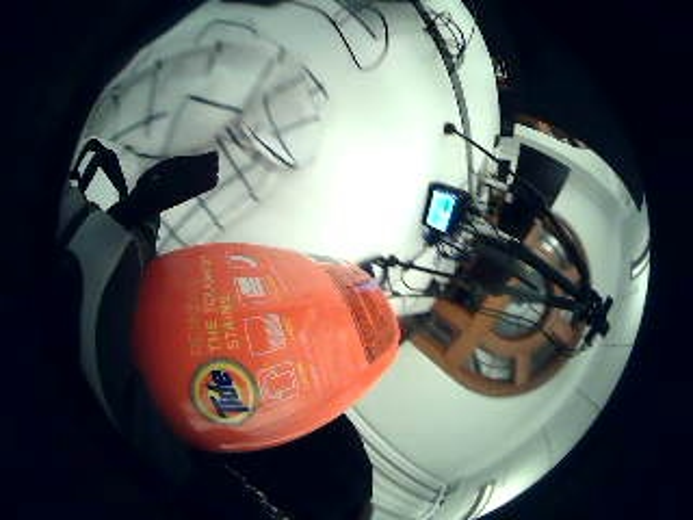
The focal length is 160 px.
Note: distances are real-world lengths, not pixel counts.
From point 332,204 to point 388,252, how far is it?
225 mm

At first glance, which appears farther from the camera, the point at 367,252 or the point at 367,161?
the point at 367,252

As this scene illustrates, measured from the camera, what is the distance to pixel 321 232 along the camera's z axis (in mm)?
264

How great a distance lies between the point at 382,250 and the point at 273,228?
0.867ft

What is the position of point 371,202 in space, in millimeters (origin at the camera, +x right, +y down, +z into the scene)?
(38, -92, 305)

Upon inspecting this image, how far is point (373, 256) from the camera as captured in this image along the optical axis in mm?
388

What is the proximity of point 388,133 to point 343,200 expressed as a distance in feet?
0.511

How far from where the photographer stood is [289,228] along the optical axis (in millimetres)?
224

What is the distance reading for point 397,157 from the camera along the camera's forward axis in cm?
29.2

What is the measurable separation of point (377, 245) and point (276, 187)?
25.8cm

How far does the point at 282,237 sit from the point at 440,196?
398 mm

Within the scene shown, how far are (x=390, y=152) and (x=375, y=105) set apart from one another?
0.307ft

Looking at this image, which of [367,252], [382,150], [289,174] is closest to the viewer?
[289,174]

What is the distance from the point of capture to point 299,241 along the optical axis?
0.244 meters

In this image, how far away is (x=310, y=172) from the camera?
0.207 meters

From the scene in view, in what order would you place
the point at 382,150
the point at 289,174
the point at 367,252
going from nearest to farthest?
the point at 289,174 → the point at 382,150 → the point at 367,252

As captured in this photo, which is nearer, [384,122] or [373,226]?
[384,122]

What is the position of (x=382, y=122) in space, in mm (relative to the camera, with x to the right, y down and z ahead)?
(53, -223, 235)

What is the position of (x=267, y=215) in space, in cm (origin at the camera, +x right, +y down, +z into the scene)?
(-11.0, -4.5, 19.6)

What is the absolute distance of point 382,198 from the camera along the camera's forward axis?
0.319 meters

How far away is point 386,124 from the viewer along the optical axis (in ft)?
0.794

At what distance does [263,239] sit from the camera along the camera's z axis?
0.206 meters

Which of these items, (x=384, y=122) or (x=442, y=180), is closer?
(x=384, y=122)
